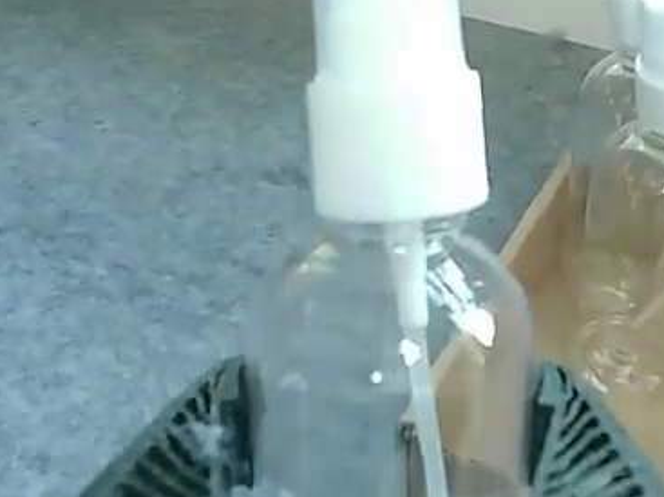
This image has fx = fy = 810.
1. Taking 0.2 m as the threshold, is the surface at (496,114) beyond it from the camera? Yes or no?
yes
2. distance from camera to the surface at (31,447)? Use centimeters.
roughly 28.4 cm
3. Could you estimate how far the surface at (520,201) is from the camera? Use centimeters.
roughly 36.1 cm
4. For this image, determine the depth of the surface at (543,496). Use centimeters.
roughly 9.8 cm
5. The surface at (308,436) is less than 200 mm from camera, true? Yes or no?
yes
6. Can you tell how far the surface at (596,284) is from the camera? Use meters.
roughly 0.281 m
